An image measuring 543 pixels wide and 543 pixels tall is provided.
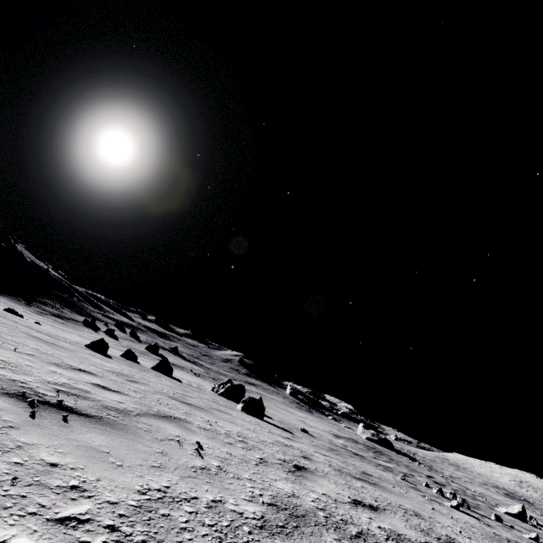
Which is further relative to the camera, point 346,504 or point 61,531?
point 346,504

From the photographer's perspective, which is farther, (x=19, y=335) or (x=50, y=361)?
(x=19, y=335)

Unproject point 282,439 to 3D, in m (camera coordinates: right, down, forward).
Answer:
(0.27, 4.29, 6.96)

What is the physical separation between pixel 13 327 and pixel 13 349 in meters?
3.62

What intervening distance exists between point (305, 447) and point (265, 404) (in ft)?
77.8

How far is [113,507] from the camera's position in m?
1.41

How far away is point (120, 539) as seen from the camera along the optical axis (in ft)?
3.96

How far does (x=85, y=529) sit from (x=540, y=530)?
3158 centimetres

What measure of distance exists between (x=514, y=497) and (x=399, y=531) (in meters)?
77.5

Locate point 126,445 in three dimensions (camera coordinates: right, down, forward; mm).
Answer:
(-1232, 1485, 2312)

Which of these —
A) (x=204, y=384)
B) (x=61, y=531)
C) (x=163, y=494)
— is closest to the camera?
(x=61, y=531)

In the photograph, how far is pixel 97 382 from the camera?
451 cm

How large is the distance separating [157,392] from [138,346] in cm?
3353

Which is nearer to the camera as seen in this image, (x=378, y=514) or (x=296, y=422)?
(x=378, y=514)

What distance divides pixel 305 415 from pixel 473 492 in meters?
20.3

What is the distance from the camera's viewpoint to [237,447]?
3.93m

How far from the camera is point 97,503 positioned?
4.57 ft

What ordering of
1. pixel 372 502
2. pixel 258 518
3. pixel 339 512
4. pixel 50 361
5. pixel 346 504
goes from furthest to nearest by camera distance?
pixel 50 361 > pixel 372 502 > pixel 346 504 > pixel 339 512 > pixel 258 518

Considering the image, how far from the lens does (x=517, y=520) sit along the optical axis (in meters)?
18.6

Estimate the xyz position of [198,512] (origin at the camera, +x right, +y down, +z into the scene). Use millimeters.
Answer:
(-461, 1511, 1706)

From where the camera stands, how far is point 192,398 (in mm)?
7980

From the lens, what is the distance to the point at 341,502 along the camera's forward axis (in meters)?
3.25

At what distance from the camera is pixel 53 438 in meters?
1.91
